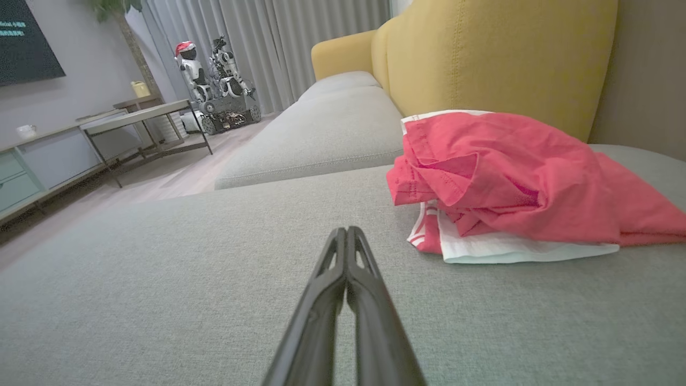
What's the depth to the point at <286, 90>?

Estimated at 356cm.

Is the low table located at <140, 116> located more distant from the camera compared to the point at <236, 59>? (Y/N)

N

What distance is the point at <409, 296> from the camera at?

Close to 20cm.

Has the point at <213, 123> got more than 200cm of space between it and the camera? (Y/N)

Y

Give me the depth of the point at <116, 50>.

It's about 269cm away.

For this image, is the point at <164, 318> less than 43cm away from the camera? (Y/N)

Y

